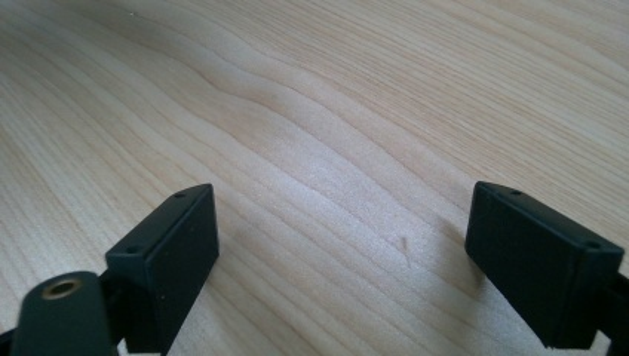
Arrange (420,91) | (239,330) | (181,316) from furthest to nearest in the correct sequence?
(420,91)
(239,330)
(181,316)

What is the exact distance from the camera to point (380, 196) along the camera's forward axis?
0.366ft

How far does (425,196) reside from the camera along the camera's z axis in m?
0.112

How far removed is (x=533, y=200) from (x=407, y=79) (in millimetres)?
80

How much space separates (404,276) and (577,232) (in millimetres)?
48

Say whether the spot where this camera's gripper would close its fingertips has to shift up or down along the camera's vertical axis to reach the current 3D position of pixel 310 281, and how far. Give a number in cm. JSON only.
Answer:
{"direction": "down", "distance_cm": 2.5}

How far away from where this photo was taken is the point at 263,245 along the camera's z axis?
103 mm

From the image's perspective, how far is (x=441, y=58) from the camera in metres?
0.145

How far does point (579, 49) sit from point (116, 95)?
206 mm

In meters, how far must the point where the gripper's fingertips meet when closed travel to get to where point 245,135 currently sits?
0.043

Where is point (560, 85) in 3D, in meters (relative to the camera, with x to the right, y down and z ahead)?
(0.105, -0.040, 0.137)

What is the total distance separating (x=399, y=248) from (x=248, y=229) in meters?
0.049

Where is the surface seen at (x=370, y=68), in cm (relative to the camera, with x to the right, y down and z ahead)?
(2.5, -4.8, 14.1)

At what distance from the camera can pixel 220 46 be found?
147 millimetres

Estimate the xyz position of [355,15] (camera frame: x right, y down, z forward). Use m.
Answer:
(0.020, -0.080, 0.159)

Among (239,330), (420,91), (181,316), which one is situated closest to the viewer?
(181,316)

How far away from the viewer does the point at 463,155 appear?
0.393 feet

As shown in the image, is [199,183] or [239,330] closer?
[239,330]

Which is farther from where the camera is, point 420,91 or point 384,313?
point 420,91

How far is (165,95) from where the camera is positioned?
13.2 centimetres

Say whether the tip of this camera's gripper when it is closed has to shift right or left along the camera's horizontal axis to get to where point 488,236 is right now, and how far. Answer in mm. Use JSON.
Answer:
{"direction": "right", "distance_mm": 35}

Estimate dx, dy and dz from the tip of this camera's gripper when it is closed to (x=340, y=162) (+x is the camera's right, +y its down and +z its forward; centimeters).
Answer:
(0.1, -1.2, 0.6)

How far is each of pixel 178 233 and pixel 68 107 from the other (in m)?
0.102

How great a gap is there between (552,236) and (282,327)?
0.070m

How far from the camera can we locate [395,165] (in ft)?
0.385

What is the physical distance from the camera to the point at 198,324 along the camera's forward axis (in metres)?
0.092
